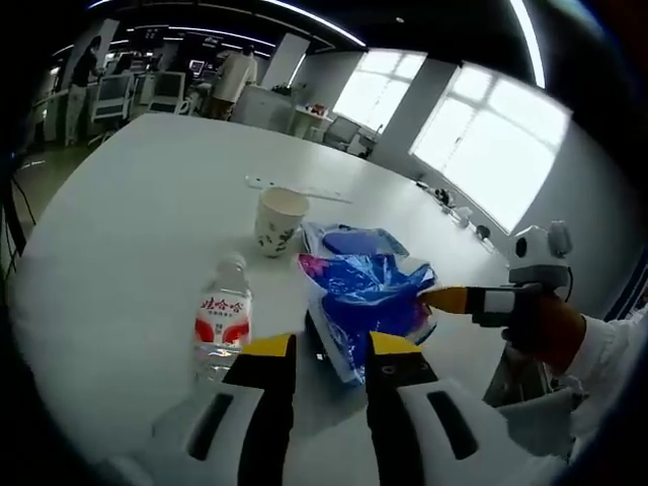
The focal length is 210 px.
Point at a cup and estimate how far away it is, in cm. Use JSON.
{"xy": [287, 203], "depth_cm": 29.0}
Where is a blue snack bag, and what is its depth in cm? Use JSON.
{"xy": [370, 296], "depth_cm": 16.2}
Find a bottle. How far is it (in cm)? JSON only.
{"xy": [224, 314], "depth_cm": 14.5}
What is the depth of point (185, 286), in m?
0.195
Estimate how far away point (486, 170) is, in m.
1.844
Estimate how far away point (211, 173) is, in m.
0.390
